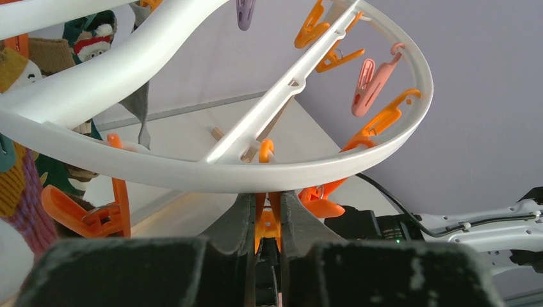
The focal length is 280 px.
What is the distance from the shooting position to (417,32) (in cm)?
78.4

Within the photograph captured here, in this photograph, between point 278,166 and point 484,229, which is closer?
point 278,166

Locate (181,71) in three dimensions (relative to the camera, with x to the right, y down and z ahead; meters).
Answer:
(-0.240, -0.218, 0.722)

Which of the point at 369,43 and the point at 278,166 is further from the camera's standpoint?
the point at 369,43

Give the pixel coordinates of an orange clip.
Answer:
[267, 225]

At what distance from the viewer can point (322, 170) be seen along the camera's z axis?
12.4 centimetres

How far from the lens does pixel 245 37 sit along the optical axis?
0.781 metres

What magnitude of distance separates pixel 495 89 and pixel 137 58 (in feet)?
2.840

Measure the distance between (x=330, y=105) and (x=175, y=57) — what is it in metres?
0.603

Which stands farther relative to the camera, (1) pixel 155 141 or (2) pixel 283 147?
(2) pixel 283 147

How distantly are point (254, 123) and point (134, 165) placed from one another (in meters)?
0.058

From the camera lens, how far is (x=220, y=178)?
11.0cm

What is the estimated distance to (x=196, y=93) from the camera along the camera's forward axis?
826 mm

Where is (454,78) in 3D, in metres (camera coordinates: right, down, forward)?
(0.505, -0.212, 0.756)

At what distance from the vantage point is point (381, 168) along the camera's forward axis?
990mm

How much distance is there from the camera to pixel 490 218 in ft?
1.285

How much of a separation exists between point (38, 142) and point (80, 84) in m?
0.033

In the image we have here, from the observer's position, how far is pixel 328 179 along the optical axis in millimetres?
127
